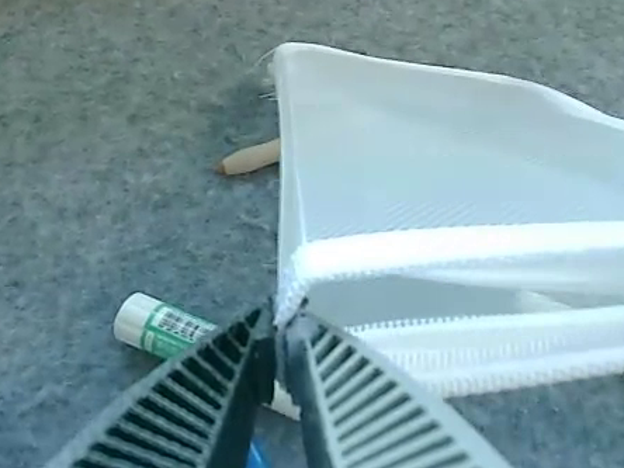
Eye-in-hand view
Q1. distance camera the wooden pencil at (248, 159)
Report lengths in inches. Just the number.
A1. 11.8

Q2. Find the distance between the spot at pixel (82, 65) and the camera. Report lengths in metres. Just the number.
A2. 0.339

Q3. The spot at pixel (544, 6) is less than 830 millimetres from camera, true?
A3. Yes

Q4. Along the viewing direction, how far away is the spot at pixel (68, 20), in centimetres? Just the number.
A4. 36.1

